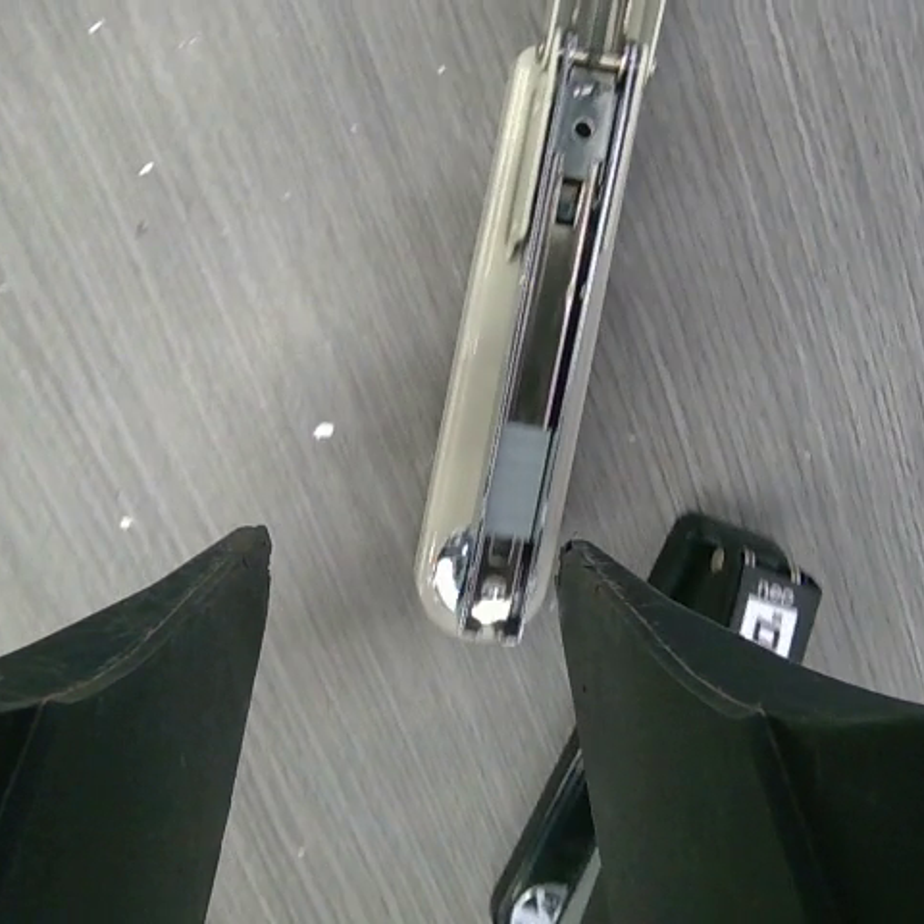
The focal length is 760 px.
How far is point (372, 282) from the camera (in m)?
0.197
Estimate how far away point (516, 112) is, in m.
0.180
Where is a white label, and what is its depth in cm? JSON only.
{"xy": [770, 624], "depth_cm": 17.8}
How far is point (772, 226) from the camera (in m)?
0.193
